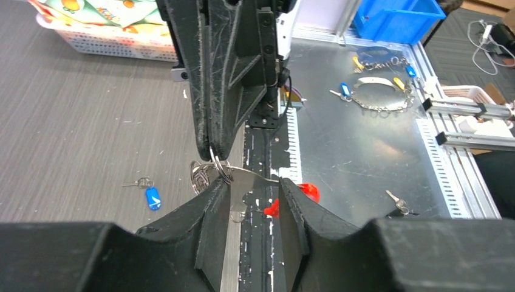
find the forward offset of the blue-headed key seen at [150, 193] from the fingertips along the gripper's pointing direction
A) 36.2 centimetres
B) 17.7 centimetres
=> B) 17.7 centimetres
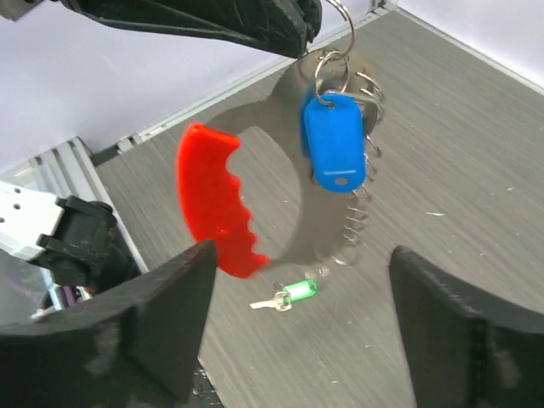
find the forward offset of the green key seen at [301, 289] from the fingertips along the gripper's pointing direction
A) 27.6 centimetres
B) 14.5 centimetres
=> B) 14.5 centimetres
